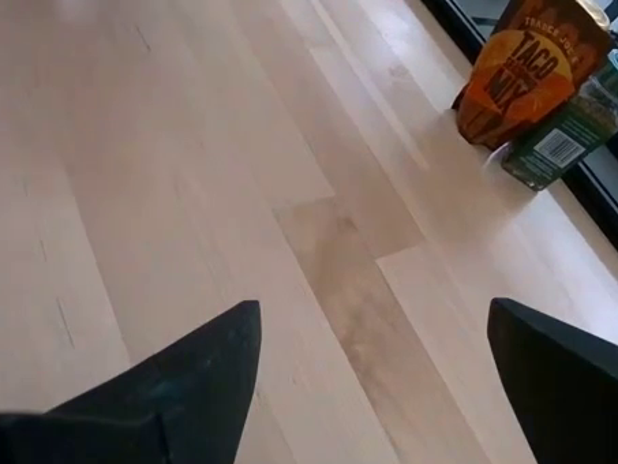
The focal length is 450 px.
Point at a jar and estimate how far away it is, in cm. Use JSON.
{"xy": [580, 124], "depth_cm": 32.2}
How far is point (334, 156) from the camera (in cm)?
29.9
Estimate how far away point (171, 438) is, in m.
0.061
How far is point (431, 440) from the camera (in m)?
0.223
